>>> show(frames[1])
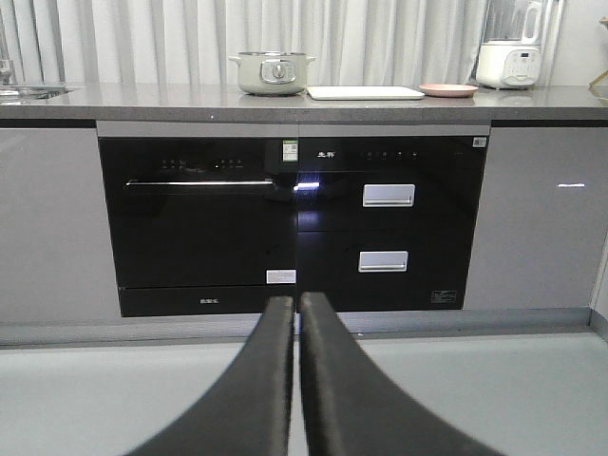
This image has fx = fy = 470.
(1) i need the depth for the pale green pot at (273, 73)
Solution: 5.1 feet
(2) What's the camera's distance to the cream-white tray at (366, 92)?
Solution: 5.5 feet
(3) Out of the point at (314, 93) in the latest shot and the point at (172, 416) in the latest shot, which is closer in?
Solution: the point at (172, 416) in the latest shot
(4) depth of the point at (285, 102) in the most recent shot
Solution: 4.8 feet
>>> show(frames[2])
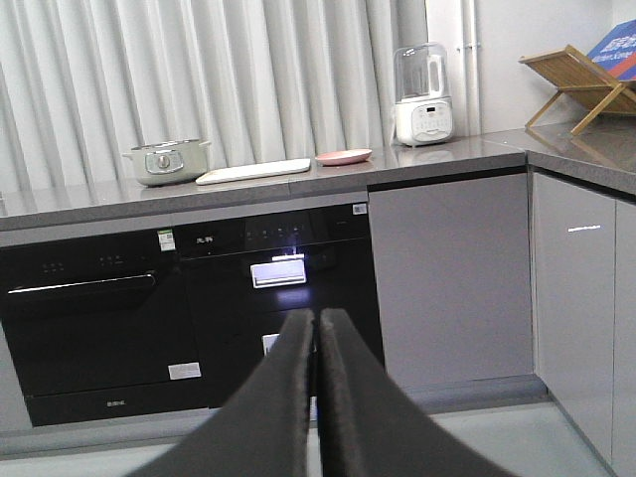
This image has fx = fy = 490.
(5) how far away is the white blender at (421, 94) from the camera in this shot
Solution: 6.2 feet
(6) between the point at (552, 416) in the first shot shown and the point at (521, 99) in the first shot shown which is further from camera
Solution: the point at (521, 99) in the first shot shown
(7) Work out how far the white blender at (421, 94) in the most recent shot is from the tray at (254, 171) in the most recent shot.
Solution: 2.3 feet
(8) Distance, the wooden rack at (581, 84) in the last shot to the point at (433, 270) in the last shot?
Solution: 2.8 feet
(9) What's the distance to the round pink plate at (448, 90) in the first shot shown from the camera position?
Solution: 5.2 feet
